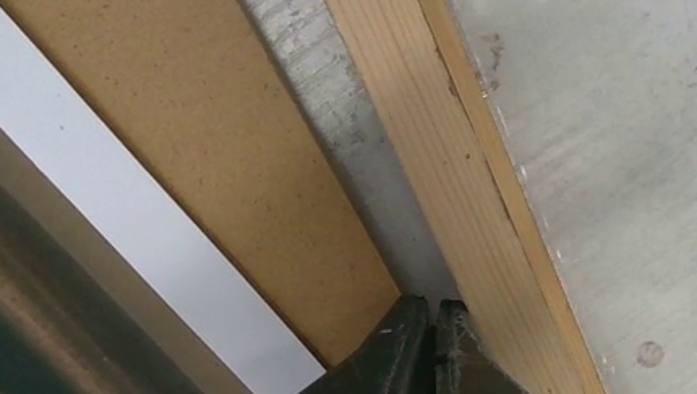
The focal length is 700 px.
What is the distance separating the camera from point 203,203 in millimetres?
147

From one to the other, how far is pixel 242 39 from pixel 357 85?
0.023m

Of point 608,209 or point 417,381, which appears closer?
point 417,381

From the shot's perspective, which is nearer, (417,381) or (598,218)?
(417,381)

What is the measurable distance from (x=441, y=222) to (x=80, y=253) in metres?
0.073

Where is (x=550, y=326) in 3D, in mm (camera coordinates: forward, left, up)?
(143, -43, -27)

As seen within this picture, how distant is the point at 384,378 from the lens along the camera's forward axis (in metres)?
0.095

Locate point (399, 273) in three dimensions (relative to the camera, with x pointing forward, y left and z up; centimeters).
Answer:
(15.1, -1.1, -1.6)

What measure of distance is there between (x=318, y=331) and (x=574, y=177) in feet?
0.210

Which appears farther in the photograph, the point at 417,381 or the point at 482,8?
the point at 482,8

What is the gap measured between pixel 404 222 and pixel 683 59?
2.64 inches

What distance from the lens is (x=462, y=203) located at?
0.449 ft

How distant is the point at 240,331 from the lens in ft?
0.501

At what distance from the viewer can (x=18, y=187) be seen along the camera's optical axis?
0.147 m

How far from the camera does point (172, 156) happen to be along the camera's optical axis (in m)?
0.144

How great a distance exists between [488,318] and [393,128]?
4.4 cm

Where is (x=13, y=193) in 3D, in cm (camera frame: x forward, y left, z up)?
(14.8, 6.4, 0.0)

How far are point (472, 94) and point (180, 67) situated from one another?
0.056 metres

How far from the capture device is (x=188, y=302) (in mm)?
152

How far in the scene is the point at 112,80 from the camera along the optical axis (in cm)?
14.1

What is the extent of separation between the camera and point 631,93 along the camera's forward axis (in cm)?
14.0
